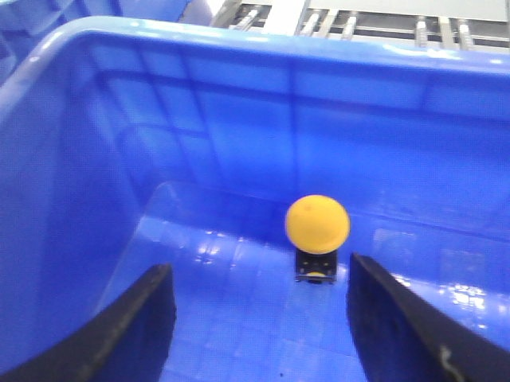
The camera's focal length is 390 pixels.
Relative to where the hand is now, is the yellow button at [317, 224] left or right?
right
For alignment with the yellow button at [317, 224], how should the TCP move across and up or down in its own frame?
right: 3.5 cm; down: 3.7 cm
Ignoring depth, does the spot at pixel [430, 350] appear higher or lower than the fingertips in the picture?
lower
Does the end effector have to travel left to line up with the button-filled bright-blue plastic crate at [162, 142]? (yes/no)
yes
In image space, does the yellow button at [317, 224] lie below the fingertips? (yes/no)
no
